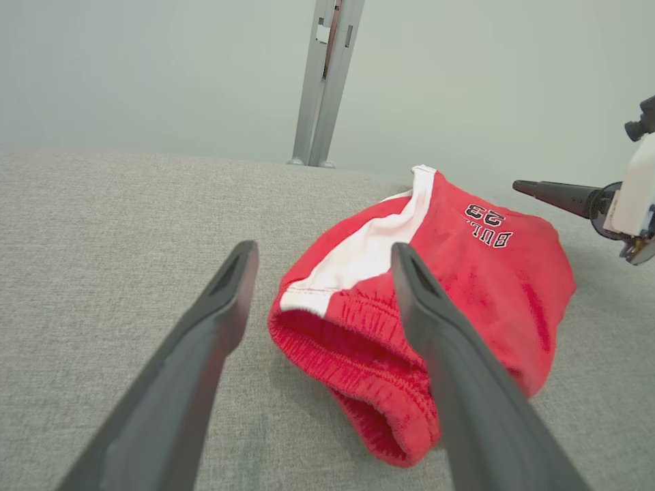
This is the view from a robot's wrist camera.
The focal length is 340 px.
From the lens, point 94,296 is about 0.19 meters away.
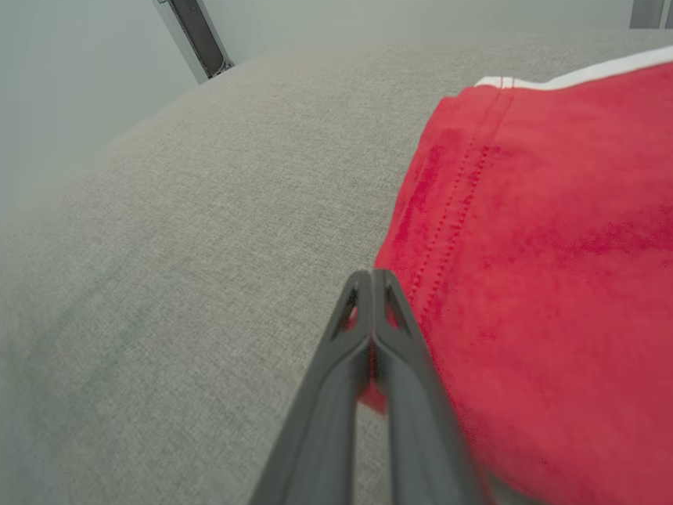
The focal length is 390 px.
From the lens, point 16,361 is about 0.23 meters away.
